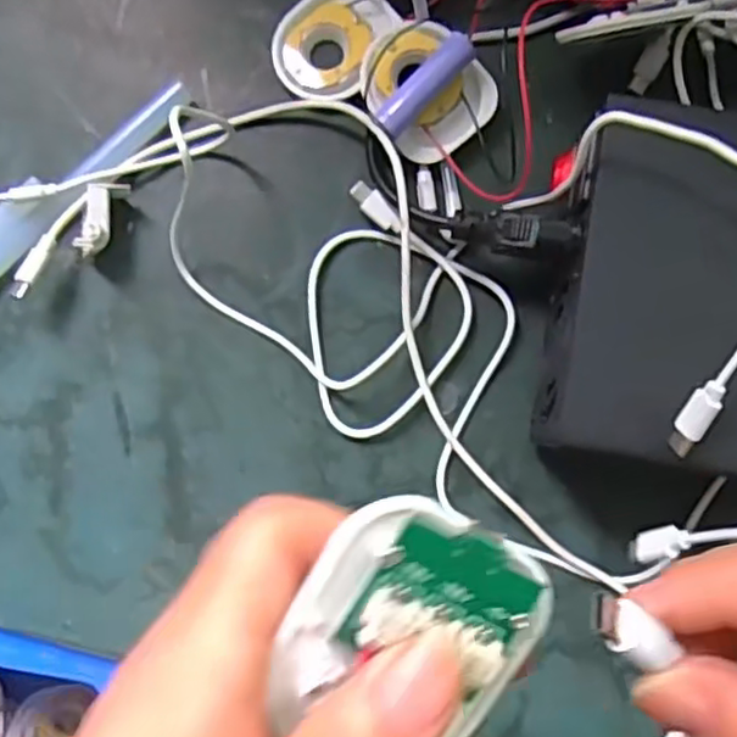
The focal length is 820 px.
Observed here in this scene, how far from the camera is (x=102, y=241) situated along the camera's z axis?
348 mm

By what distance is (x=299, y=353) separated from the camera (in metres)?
0.358

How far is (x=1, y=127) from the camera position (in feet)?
1.219

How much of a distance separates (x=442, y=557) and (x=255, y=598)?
0.035 m

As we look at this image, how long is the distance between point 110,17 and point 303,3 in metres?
0.089

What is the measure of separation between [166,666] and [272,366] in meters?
0.226

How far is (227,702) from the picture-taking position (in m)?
0.138

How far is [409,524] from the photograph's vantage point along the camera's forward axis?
151 mm

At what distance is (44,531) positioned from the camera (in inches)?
14.26

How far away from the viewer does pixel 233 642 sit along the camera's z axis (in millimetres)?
144

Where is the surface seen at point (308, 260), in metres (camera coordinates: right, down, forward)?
(-0.026, -0.048, 0.362)

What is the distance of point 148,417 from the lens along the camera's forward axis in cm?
36.2

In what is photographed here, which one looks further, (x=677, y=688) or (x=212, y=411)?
(x=212, y=411)

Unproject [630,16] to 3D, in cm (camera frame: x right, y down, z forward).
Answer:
(10.4, -14.0, 32.2)

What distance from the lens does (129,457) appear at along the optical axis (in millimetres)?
361

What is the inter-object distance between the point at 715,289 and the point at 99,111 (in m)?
0.274

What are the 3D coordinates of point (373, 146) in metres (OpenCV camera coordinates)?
(0.002, -0.096, 0.354)

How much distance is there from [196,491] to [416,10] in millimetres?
234

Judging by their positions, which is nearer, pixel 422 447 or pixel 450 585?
pixel 450 585

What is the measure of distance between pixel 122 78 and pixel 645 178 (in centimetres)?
23.6

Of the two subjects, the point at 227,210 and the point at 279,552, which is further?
the point at 227,210
